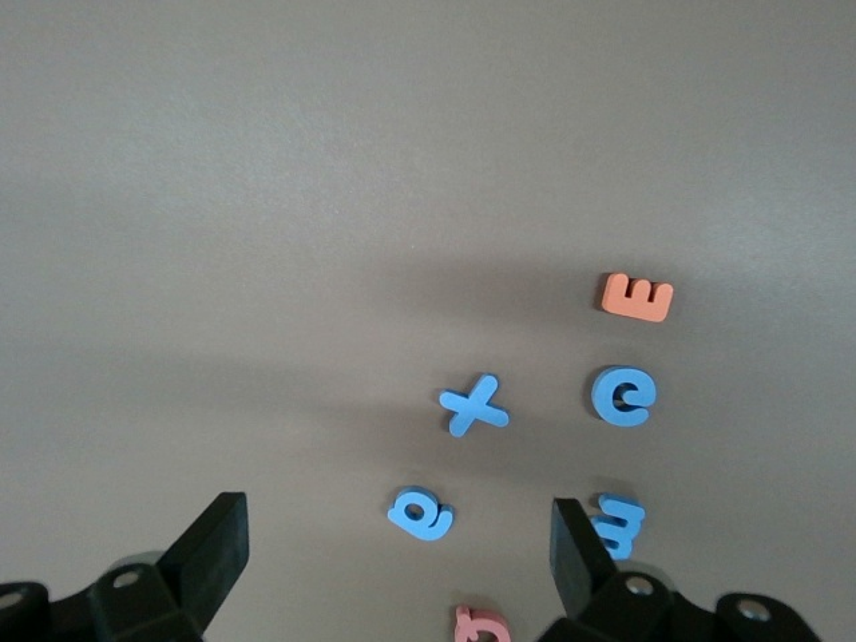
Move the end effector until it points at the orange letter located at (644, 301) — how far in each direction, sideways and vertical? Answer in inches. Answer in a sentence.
In the wrist camera view, aligning the jaws with the orange letter located at (644, 301) takes a move of 4.6 inches to the right and 2.6 inches up.
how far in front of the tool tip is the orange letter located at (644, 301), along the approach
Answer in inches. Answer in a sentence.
Measured along the approach axis, the fingertips are short of the orange letter located at (644, 301) by 4.1 inches.
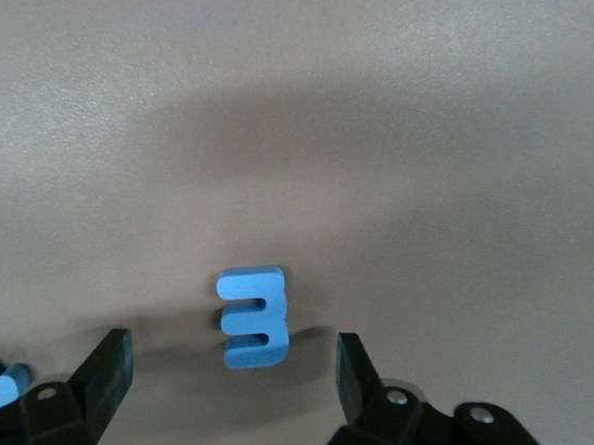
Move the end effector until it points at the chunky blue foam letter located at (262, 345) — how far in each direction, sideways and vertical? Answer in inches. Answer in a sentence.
In the wrist camera view, aligning the jaws with the chunky blue foam letter located at (262, 345) takes a move of 0.4 inches to the right and 0.4 inches up.
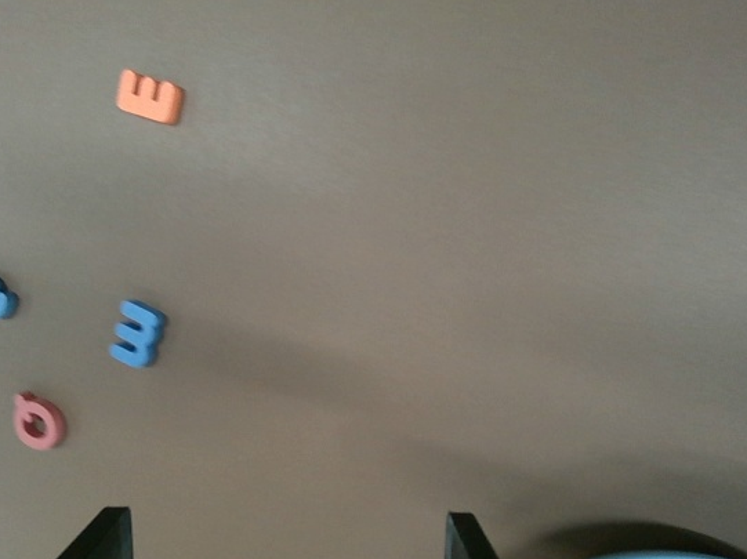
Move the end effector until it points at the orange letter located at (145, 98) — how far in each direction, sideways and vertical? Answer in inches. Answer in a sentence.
In the wrist camera view, aligning the jaws with the orange letter located at (145, 98) takes a move of 3.2 inches to the left and 6.9 inches up.
